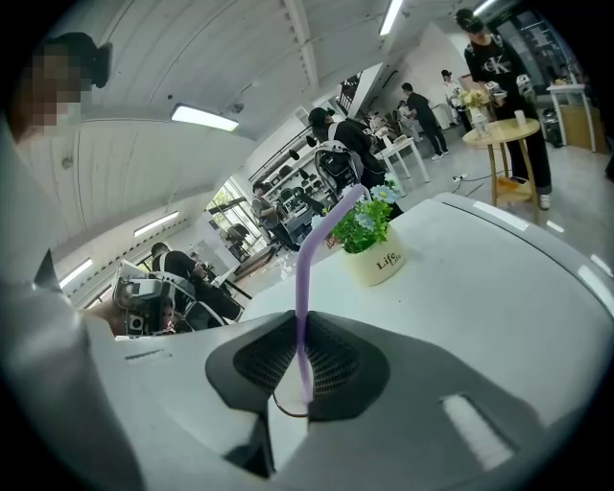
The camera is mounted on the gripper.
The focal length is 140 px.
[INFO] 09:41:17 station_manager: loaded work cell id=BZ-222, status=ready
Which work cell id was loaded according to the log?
BZ-222
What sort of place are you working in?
You can see a bright indoor workshop or lab with white walls, ceiling lights and several people at work.
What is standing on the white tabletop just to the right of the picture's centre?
It is a small cream pot with green leaves and light blue flowers, with "Life" written on it.
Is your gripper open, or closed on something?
Closed on something
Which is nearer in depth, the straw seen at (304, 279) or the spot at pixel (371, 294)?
the straw seen at (304, 279)
